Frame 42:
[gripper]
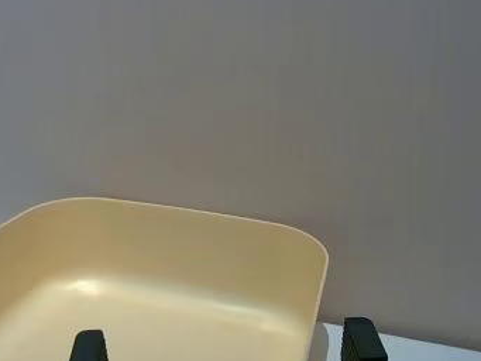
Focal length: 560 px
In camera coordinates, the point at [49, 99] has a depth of 46 cm.
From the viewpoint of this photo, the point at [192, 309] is 46 cm away.
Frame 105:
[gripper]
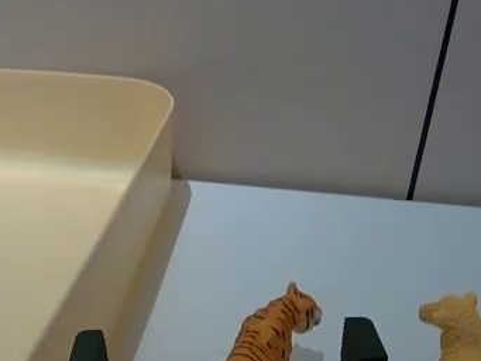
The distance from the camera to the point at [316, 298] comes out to 35 cm.
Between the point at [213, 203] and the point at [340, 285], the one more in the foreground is the point at [340, 285].
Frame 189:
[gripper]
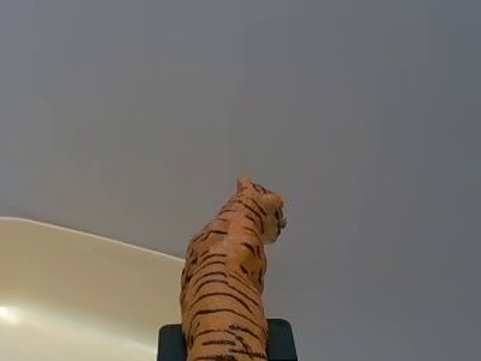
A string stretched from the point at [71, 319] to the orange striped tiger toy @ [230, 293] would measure 31 cm.
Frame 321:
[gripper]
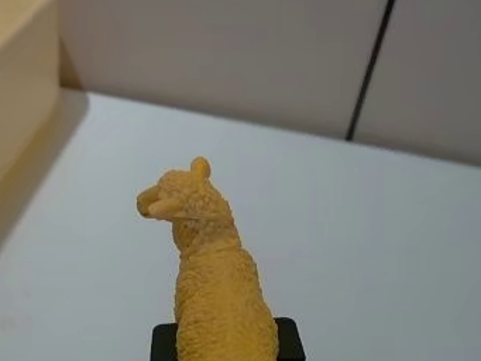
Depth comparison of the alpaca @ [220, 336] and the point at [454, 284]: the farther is the point at [454, 284].
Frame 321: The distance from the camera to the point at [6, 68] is 26 cm.
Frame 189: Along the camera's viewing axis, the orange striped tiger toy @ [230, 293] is 16 cm out.
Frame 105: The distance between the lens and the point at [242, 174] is 46 cm.
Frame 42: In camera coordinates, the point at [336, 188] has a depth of 43 cm.
